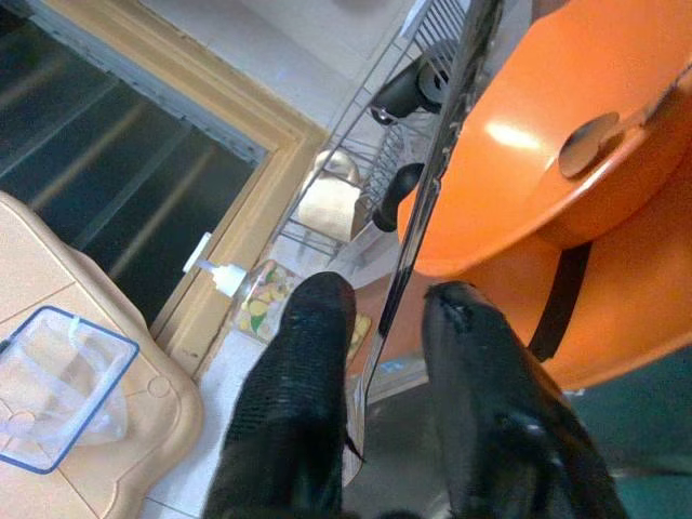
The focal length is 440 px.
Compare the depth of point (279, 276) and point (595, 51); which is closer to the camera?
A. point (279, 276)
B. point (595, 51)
B.
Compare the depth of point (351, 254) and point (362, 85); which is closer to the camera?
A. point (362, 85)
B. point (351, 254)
B.
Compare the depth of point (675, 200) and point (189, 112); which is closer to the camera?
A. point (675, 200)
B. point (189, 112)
A.
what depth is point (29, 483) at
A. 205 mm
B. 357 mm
B.
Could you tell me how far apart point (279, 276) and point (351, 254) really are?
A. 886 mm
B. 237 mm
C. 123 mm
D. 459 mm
C.
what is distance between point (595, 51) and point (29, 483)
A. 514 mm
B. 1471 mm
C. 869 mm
A.
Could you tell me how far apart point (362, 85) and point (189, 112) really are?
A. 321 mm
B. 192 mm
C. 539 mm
A.
